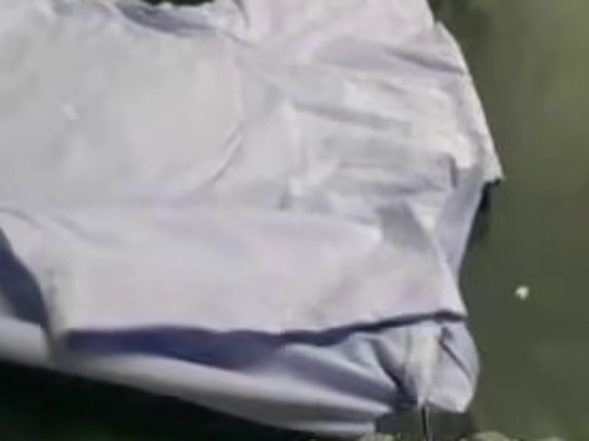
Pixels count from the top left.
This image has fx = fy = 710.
From the viewpoint of this photo, the spot at pixel (575, 429) is 25.0 centimetres away.
Looking at the shirt located at (129, 148) and the spot at pixel (225, 54), what sits nearer the lens is the shirt located at (129, 148).
The depth at the spot at pixel (373, 324) is 26.6 centimetres.
The distance from the camera to the spot at pixel (506, 399) is 26.2 centimetres.
